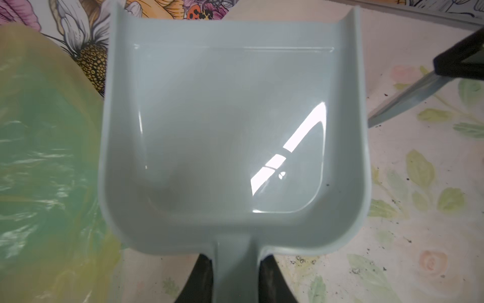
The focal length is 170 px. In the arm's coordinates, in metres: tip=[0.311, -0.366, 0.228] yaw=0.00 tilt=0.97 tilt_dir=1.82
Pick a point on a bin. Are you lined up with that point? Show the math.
Bin: pixel (39, 157)
Where the gripper would land if lowered straight down: (277, 238)
Gap right in the image: about -0.131 m
Gap up in the image: about 0.050 m
Image right, in the arm's axes = (cos(yaw), sin(yaw)) = (cos(0.00), sin(0.00)) = (1.000, 0.000)
Image up, in the arm's axes = (-sin(yaw), cos(yaw)) = (0.000, 1.000)
Move = gap right * image right + gap up * image up = -0.131 * (1.000, 0.000) + 0.050 * (0.000, 1.000) = (-0.131, 0.050) m
Goal = tip + move = (0.311, -0.366) + (-0.131, 0.050) = (0.180, -0.316) m
Length of the move = sqrt((-0.131)^2 + 0.050^2) = 0.140 m
Lined up (within 0.02 m)? 0.140 >= 0.02, so no
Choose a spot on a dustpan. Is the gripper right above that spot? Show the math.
Dustpan: pixel (230, 126)
Where the gripper would land if lowered straight down: (277, 238)
Gap right in the image: about 0.004 m
Gap up in the image: about 0.059 m
Image right, in the arm's axes = (cos(yaw), sin(yaw)) = (cos(0.00), sin(0.00)) = (1.000, 0.000)
Image up, in the arm's axes = (-sin(yaw), cos(yaw)) = (0.000, 1.000)
Move = gap right * image right + gap up * image up = 0.004 * (1.000, 0.000) + 0.059 * (0.000, 1.000) = (0.004, 0.059) m
Goal = tip + move = (0.311, -0.366) + (0.004, 0.059) = (0.315, -0.307) m
Length of the move = sqrt(0.004^2 + 0.059^2) = 0.059 m
Lined up (within 0.02 m)? 0.059 >= 0.02, so no
